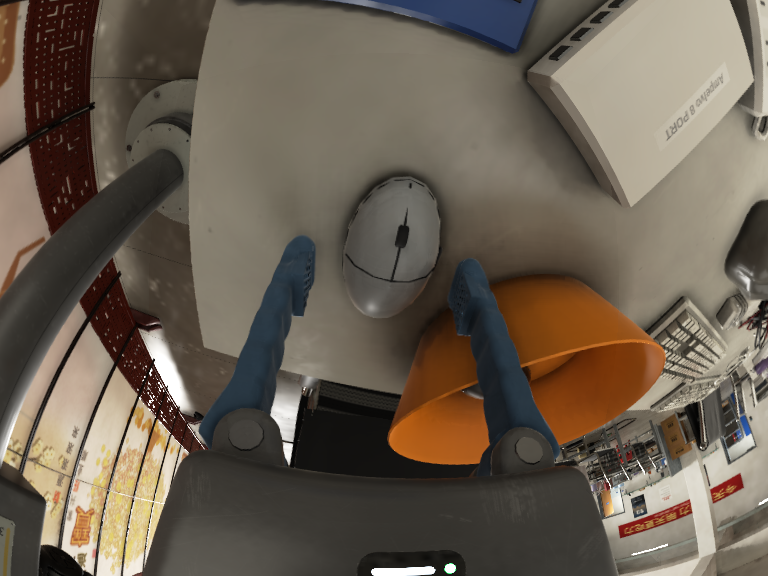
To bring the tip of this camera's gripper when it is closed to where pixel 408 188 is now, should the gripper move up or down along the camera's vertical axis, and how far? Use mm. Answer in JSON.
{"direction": "up", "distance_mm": 44}

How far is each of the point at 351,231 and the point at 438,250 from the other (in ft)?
0.180

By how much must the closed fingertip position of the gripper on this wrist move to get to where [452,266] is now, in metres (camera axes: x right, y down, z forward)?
(0.049, -0.006, 0.037)

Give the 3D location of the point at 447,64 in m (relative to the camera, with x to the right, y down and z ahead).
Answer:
(0.032, -0.113, 0.119)

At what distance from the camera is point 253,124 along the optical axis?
5.53 inches

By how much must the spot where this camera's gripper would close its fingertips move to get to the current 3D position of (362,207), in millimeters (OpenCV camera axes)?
(-13, -37, -8)

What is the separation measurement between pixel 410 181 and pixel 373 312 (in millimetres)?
91

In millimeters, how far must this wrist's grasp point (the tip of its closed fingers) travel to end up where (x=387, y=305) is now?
26

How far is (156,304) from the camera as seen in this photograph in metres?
1.347

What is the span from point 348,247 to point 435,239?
5.3 cm

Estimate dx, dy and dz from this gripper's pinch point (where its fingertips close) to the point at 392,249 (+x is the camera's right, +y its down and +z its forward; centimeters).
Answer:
(0.4, -1.1, -1.4)

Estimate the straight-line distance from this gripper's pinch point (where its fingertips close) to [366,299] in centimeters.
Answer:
2.6

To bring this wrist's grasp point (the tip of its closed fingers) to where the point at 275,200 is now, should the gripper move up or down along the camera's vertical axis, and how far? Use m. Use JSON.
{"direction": "up", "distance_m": 0.046}

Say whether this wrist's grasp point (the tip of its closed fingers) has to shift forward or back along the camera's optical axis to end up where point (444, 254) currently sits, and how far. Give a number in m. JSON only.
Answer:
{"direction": "forward", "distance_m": 0.030}

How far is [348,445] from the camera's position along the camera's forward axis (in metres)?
0.547

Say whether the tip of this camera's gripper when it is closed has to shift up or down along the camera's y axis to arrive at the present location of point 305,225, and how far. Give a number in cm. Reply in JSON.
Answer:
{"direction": "up", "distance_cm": 3.2}

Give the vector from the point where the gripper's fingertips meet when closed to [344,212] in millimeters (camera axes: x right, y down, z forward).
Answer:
(-25, -38, 7)

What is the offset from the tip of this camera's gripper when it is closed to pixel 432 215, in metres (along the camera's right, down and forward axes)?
(0.027, -0.031, -0.013)

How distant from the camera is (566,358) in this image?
306mm

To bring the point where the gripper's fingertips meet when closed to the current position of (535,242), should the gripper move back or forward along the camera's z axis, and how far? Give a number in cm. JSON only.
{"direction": "forward", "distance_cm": 2.0}
